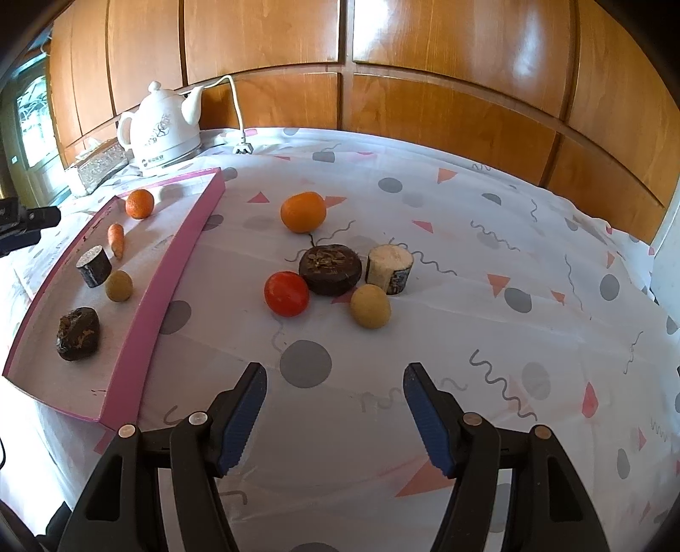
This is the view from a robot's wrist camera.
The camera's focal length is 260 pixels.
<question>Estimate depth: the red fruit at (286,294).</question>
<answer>160 mm</answer>
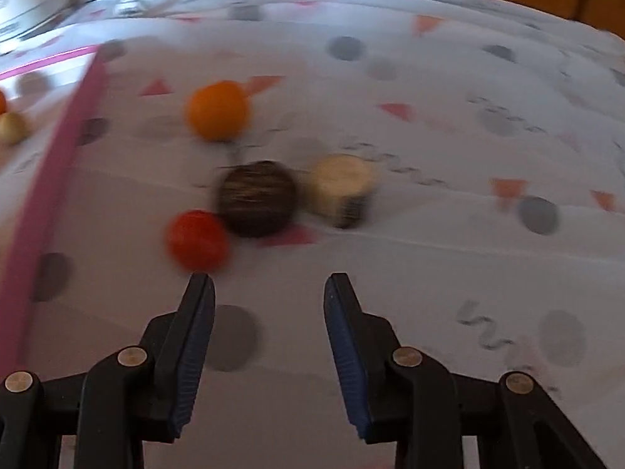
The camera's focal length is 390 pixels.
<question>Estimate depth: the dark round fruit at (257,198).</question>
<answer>186 mm</answer>
